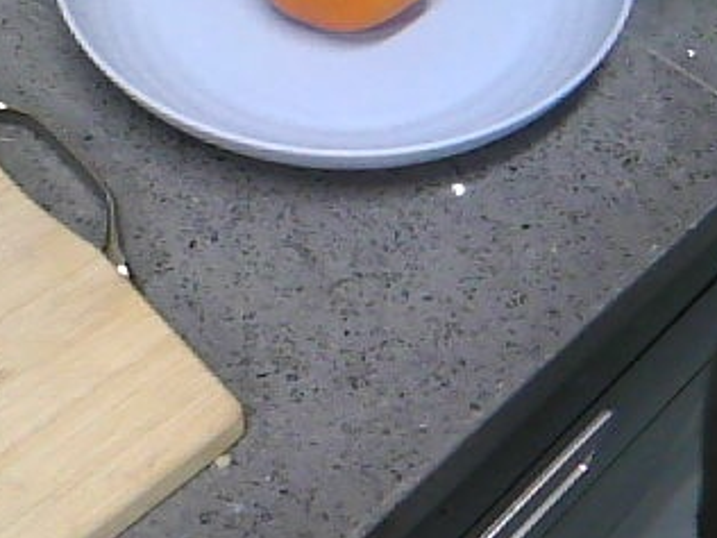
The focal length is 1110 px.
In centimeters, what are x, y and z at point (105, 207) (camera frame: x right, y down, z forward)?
(-8.8, -2.1, 38.6)

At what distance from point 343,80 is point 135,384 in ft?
0.494

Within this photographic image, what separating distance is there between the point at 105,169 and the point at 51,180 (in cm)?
1.9

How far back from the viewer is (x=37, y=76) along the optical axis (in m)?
0.421

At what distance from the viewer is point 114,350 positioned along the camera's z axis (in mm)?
336

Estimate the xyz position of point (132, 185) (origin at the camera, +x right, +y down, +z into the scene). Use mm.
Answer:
(-80, -30, 393)

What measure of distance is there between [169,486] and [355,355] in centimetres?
7.2

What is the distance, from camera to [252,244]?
38.0cm

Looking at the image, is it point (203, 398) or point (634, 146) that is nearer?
point (203, 398)

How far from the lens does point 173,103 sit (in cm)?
39.5

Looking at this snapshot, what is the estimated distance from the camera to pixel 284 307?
36.5 cm

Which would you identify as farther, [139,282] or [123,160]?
[123,160]

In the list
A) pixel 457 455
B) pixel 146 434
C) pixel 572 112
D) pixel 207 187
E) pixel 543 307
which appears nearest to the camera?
pixel 146 434

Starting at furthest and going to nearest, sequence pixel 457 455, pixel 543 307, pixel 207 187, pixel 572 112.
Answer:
pixel 572 112 → pixel 207 187 → pixel 543 307 → pixel 457 455

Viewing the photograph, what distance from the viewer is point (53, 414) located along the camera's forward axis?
0.324 meters

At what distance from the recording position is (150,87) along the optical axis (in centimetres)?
39.4

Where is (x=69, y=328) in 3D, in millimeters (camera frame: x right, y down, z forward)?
(-88, 18, 340)

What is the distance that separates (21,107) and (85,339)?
0.386 ft

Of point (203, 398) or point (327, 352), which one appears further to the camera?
point (327, 352)

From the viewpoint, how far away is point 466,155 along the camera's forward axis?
1.330ft

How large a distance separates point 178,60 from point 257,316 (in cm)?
11.3

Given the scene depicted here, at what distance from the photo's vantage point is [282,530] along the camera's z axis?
324mm

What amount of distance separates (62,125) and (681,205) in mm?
226
